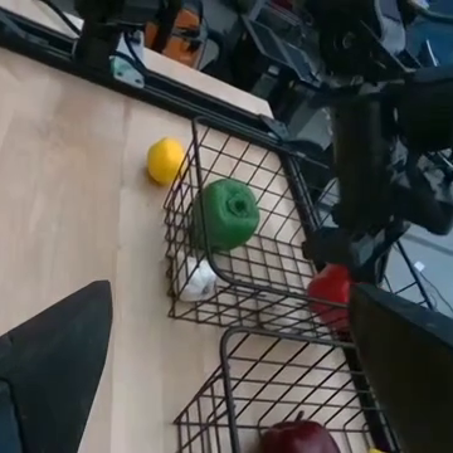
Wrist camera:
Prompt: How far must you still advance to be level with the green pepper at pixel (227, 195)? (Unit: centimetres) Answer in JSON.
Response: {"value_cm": 36.0}

